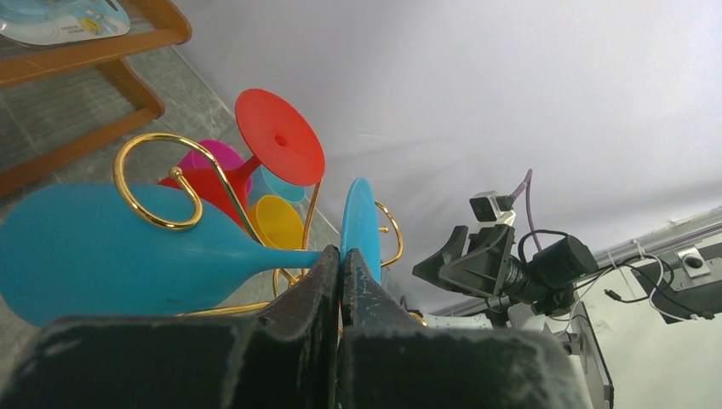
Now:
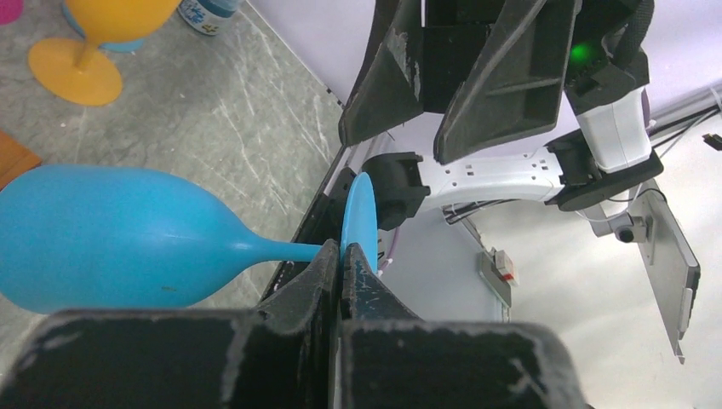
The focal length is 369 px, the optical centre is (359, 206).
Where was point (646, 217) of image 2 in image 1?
[579, 335]
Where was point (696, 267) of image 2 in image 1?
[609, 384]
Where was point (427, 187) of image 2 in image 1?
hidden
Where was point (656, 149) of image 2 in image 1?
[580, 288]
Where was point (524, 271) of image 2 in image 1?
hidden
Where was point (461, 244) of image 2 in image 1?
hidden
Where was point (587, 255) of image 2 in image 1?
hidden
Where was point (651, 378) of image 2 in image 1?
out of view
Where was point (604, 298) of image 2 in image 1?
hidden
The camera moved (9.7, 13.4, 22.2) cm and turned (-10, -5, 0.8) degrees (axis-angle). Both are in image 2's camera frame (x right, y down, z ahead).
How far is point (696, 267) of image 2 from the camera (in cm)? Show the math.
Match in image 1: (609, 384)
Lens distortion: small
Without the rotation = (609, 384) rotated by (10, 5, -0.8) degrees = (642, 315)
Parallax in x = 642 - 696 = -54 px
Pixels from centre = 642 - 359 = 283 px
Depth = (focal length · move right - pixels from centre · move ahead) / parallax = (369 · 9.7 - 283 · 22.2) / (-54) = (3579.3 - 6282.6) / (-54) = -2703.3 / (-54) = 50.1 cm
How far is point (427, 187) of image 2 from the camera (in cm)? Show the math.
Match in image 1: hidden, so can't triangulate
Depth ≈ 45.0 cm
